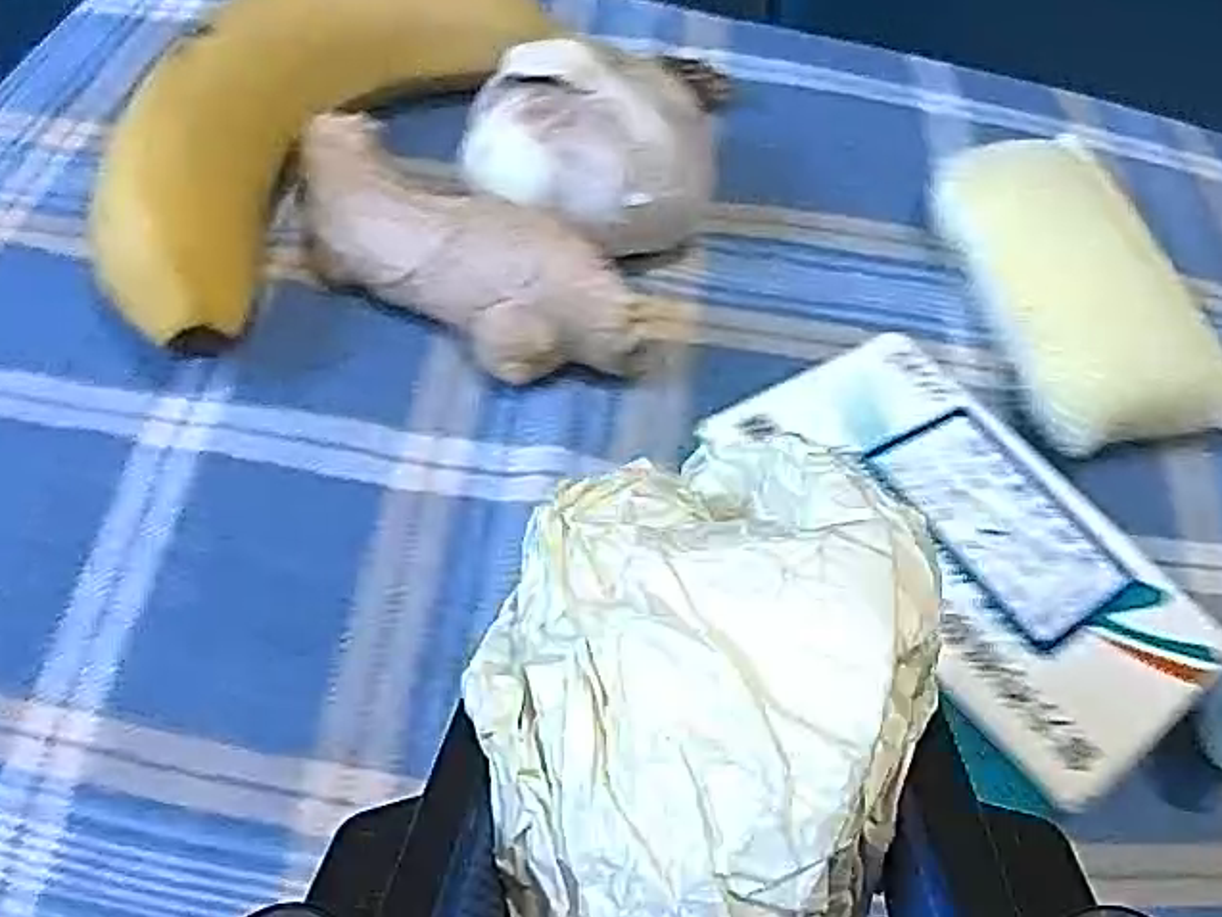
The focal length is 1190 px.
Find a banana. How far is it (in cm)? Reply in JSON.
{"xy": [281, 129], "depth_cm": 23.7}
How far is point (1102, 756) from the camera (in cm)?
16.9
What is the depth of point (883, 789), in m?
0.100
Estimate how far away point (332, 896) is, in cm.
8.3
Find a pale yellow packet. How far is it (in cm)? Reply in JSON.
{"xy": [1094, 296], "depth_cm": 24.4}
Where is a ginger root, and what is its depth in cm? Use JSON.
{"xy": [459, 263], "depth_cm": 22.1}
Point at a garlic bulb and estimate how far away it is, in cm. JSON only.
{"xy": [587, 148], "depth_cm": 23.5}
